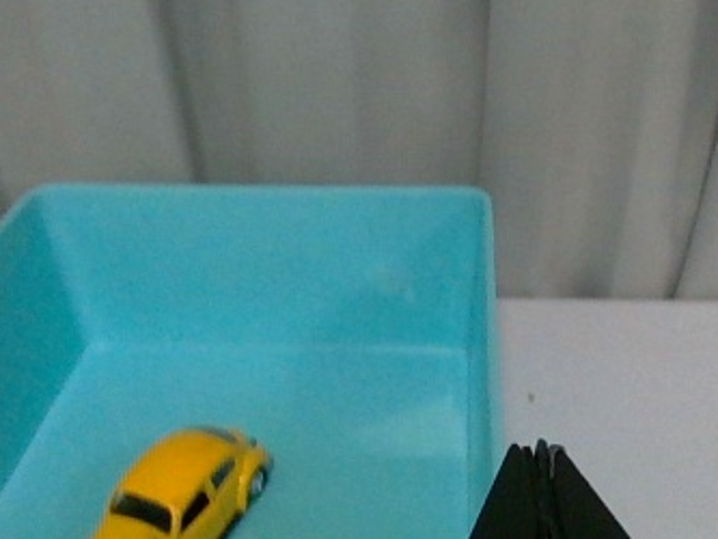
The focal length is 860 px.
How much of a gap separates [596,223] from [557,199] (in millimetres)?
30

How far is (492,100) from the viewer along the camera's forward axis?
0.450 m

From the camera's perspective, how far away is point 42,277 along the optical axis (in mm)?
461

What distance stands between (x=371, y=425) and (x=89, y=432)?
0.474 feet

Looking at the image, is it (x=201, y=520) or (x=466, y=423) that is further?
(x=466, y=423)

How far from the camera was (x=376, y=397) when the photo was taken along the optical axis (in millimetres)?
466

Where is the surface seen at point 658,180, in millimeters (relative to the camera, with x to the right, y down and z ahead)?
(170, -51, 474)

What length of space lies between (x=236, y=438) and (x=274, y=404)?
6.7cm

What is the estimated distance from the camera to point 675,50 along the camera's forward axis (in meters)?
0.427

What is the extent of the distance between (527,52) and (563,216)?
10.7cm

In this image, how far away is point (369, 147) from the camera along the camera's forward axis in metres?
0.482

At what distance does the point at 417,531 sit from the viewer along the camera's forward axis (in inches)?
15.30

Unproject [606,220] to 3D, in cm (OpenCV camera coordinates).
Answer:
(14.6, -2.9, 49.6)

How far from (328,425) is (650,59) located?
0.251 meters

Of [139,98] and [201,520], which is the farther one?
[139,98]

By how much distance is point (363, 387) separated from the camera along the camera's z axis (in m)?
0.473

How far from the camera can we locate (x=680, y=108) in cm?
44.7

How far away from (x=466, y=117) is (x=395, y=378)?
14.9 centimetres

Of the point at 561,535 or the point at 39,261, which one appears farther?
the point at 39,261

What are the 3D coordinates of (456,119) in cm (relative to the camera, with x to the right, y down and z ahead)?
(5.4, -8.2, 46.8)

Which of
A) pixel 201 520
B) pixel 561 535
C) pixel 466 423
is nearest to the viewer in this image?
pixel 561 535

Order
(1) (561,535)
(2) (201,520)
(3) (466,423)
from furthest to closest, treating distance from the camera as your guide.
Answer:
(3) (466,423) → (2) (201,520) → (1) (561,535)

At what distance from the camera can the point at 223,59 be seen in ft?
1.532
